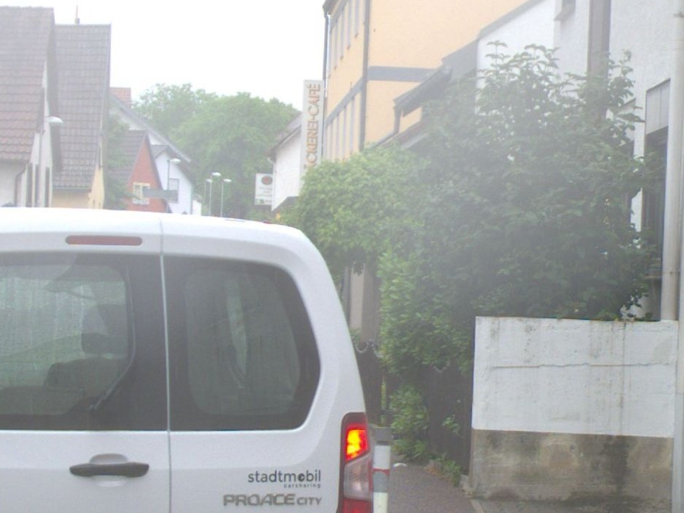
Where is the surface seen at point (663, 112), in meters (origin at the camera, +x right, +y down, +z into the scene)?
(2.77, -1.23, 21.67)

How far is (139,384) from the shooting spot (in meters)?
7.51

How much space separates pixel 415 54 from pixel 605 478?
35.2 meters

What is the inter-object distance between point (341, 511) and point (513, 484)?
11042mm

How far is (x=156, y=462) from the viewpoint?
7.51 meters

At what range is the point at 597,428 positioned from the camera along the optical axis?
61.2ft

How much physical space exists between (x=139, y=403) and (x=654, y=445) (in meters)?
11.6

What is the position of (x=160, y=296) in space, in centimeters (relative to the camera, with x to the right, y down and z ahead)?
(-54, 12, 754)

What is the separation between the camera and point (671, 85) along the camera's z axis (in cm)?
2121

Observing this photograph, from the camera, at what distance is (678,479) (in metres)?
18.6

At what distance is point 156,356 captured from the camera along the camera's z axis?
7.61 m

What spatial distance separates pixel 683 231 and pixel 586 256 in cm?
77

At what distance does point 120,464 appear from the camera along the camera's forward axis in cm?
746

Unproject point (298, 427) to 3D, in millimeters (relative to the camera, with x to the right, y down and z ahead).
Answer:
(-134, 520, 7704)

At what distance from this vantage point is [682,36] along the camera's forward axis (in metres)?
20.7

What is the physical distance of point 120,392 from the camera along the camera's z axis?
24.6ft

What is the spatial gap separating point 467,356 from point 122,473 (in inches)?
555
